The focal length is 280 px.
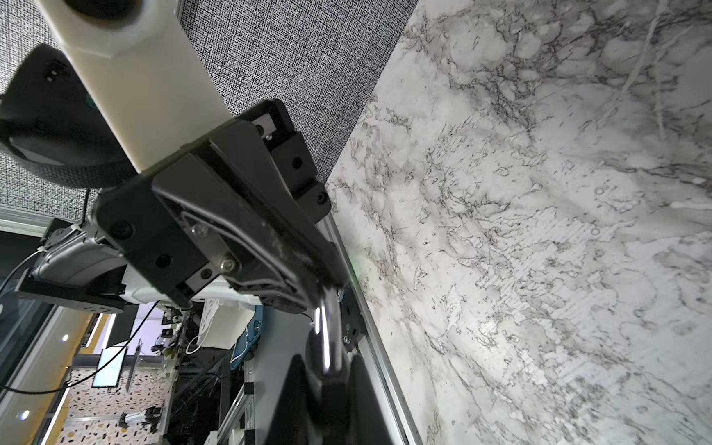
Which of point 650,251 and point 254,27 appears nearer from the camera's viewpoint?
point 650,251

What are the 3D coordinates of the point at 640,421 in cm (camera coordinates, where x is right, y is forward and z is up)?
(17.8, 19.3, -11.7)

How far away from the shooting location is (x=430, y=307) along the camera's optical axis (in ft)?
1.12

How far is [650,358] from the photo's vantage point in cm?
19.6

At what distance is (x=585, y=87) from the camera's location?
26.0 centimetres

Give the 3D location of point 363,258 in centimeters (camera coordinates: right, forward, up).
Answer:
(1.0, 47.3, -5.7)

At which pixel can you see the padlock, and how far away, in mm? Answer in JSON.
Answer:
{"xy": [325, 336], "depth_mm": 74}

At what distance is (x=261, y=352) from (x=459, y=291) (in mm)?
632

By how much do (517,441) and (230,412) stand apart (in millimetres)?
819

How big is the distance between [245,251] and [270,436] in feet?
0.24

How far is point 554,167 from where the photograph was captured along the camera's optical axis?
0.868 ft

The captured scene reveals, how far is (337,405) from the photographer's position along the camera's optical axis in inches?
2.80

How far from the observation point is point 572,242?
0.24 m

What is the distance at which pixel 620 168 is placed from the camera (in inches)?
8.96

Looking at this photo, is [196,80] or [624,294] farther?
[624,294]

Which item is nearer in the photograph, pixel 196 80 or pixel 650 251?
pixel 196 80

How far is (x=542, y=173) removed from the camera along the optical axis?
27.2 cm

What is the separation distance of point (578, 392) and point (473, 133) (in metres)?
0.25
